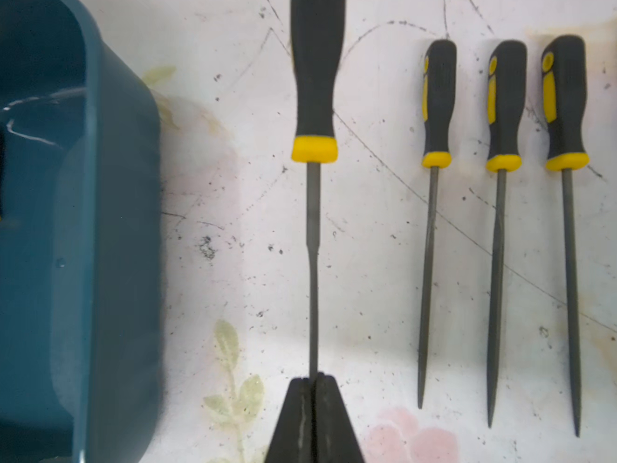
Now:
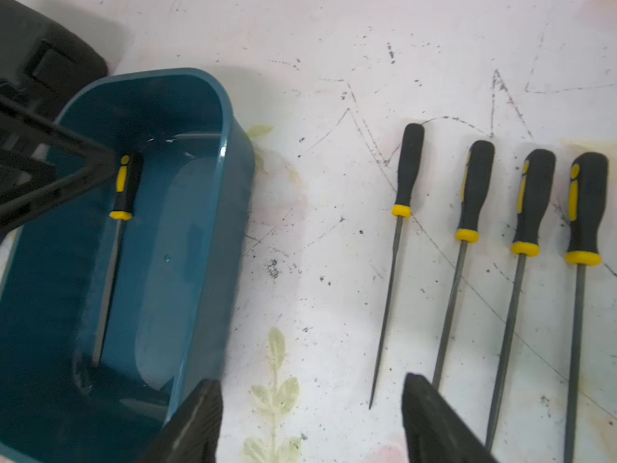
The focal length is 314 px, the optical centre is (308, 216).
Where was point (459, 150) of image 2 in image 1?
[412, 60]
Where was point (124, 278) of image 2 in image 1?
[6, 301]
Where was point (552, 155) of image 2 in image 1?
[523, 45]
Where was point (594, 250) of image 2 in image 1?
[581, 149]
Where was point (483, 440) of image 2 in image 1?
[484, 392]
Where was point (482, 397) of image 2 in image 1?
[476, 343]
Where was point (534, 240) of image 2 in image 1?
[515, 150]
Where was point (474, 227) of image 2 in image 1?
[445, 148]
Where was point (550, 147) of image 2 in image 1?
[516, 38]
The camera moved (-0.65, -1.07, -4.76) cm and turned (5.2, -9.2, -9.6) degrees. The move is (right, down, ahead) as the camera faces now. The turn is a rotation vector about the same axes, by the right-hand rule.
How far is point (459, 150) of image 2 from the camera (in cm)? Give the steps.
Same point in image 1: (412, 60)
Lens distortion: small, but non-square pixels can throw off triangulation
Depth by eye ≈ 22.2 cm
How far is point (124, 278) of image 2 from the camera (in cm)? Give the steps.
Same point in image 1: (6, 301)
Lens distortion: small
Corrected for the turn = (6, 301) rotated by (-5.2, 9.2, 9.6) degrees = (75, 277)
Disparity in x = 75 - 124 = -49 px
Pixels from centre = 75 - 308 = -233 px
Depth = (focal length × move right - pixels from centre × move ahead) / disparity = (314 × (-0.65) - (-233) × (-4.76)) / (-49) = (-204.1 - 1109.08) / (-49) = -1313.18 / (-49) = 26.8 cm
